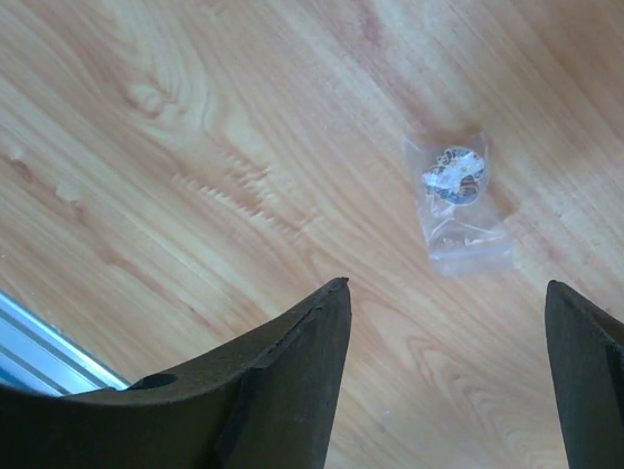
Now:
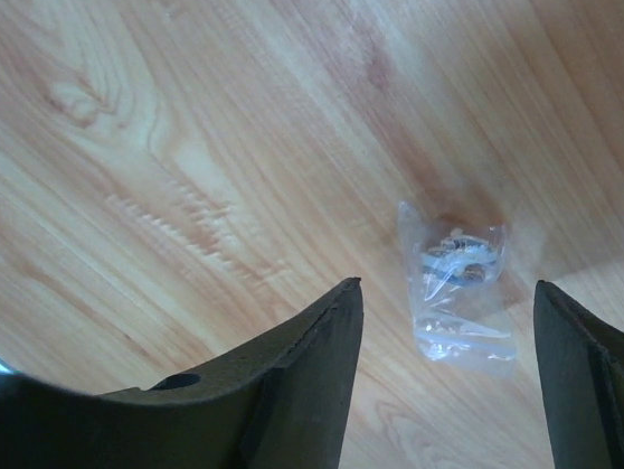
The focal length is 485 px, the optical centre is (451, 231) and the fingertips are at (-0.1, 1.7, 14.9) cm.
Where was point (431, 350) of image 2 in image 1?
[444, 267]
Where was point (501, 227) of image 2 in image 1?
[481, 134]
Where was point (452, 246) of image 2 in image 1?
[446, 160]
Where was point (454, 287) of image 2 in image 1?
[455, 205]
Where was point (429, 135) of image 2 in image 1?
[417, 74]
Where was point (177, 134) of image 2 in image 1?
[224, 111]
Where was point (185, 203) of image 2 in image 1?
[233, 170]
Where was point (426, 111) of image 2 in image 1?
[412, 54]
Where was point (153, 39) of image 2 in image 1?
[203, 35]
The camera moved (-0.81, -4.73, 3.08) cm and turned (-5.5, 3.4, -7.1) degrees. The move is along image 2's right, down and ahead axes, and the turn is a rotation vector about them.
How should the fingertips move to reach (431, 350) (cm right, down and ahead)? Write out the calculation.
In image 1: (444, 267)
Lens distortion: small
Without the rotation = (444, 267) rotated by (5.5, -3.4, 7.1) degrees = (414, 218)
Parallax in y = 218 - 350 = -132 px
Pixels from centre = 218 - 231 = -13 px
Depth = (focal length * move down - pixels from centre * move ahead) / parallax = (485 * (-4.73) - (-13) * 3.08) / (-132) = (-2294.05 - (-40.04)) / (-132) = -2254.01 / (-132) = 17.1 cm
Right of the camera = (x - centre x) * depth / focal length = (431 - 451) * 17.1 / 485 = -0.7 cm
Down from the camera = (y - centre y) * depth / focal length = (350 - 231) * 17.1 / 485 = 4.2 cm
Offset = (right, down, depth) - fingertips = (-0.7, 4.2, 17.1) - (-0.1, 1.7, 14.9) = (-0.6, 2.5, 2.2) cm
Between the fingers? no
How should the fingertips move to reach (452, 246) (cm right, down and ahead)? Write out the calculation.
In image 1: (446, 160)
Lens distortion: small
Without the rotation = (446, 160) rotated by (5.5, -3.4, 7.1) degrees = (429, 110)
Parallax in y = 110 - 246 = -136 px
Pixels from centre = 110 - 231 = -121 px
Depth = (focal length * move down - pixels from centre * move ahead) / parallax = (485 * (-4.73) - (-121) * 3.08) / (-136) = (-2294.05 - (-372.68)) / (-136) = -1921.37 / (-136) = 14.1 cm
Right of the camera = (x - centre x) * depth / focal length = (452 - 451) * 14.1 / 485 = 0.0 cm
Down from the camera = (y - centre y) * depth / focal length = (246 - 231) * 14.1 / 485 = 0.4 cm
Offset = (right, down, depth) - fingertips = (0.0, 0.4, 14.1) - (-0.1, 1.7, 14.9) = (0.1, -1.3, -0.8) cm
Between the fingers? maybe
